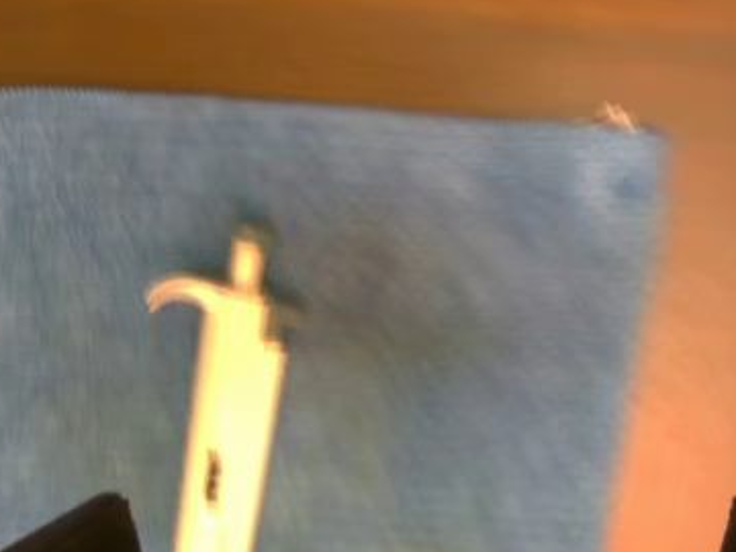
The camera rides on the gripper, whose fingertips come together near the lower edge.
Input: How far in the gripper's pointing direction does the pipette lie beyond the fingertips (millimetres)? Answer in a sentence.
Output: The forward offset of the pipette from the gripper's fingertips along the gripper's axis is 136 millimeters.
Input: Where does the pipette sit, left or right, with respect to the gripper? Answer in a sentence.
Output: To grasp the pipette, the jaws have to slide left.
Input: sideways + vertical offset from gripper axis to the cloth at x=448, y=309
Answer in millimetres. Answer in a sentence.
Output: In the gripper frame, pointing the fingers straight at the cloth at x=448, y=309 calls for a shift of 4 millimeters to the right and 57 millimeters down.
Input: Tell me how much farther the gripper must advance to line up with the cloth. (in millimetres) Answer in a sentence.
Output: In the pointing direction, the distance still to close between the jaws and the cloth is 176 millimeters.
